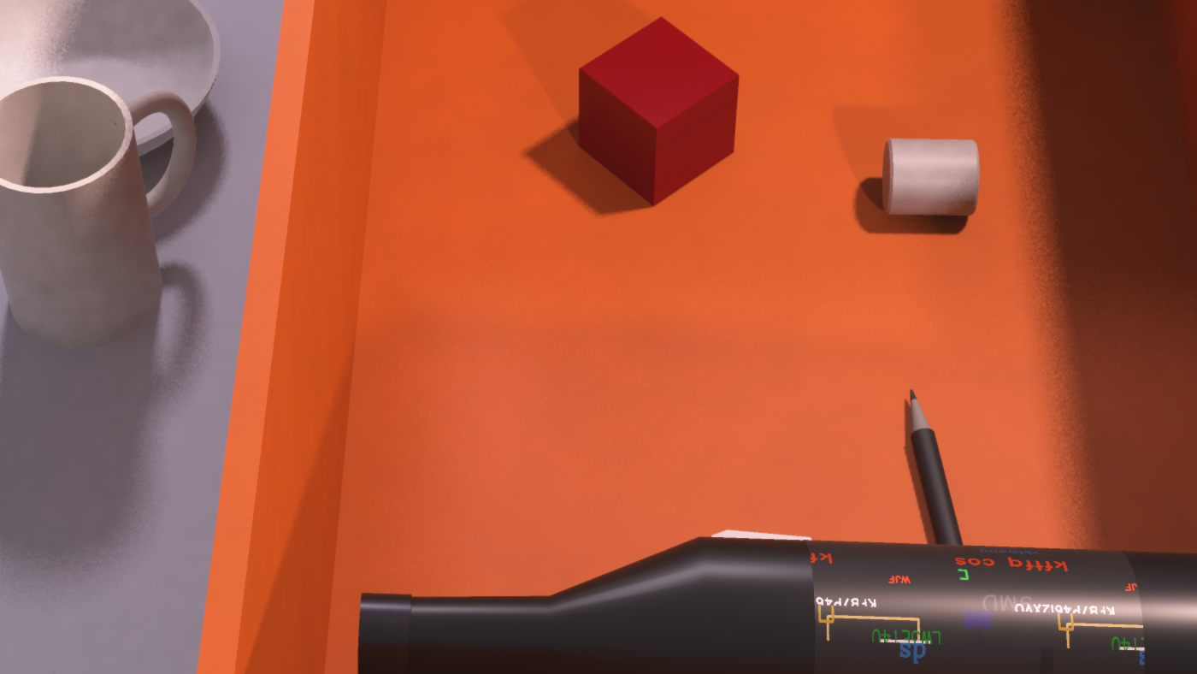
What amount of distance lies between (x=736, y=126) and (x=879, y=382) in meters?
0.16

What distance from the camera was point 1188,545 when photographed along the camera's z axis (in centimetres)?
106.0

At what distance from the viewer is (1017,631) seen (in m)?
0.86

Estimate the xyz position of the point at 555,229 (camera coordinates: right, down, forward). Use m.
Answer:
(-0.020, -0.049, 1.167)

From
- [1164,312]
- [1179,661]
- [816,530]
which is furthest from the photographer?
[1164,312]

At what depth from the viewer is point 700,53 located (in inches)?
45.98

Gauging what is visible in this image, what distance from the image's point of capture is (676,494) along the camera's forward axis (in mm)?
1074

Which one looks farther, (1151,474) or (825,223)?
(825,223)

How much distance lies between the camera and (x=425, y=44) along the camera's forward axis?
124.3 centimetres

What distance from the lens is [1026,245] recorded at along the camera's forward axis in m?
1.16

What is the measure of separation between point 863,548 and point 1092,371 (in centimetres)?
27.5

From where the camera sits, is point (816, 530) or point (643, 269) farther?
point (643, 269)

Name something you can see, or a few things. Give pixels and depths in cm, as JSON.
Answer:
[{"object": "mug", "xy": [88, 226], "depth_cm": 106.9}, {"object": "block", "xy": [657, 110], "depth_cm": 114.4}]

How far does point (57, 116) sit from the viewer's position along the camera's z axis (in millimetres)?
1104

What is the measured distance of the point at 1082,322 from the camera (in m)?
1.14

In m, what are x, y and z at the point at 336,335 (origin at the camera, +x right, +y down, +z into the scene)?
(-0.106, -0.001, 1.044)

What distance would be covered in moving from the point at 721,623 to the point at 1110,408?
317mm

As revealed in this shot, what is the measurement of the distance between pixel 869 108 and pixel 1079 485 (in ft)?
0.76
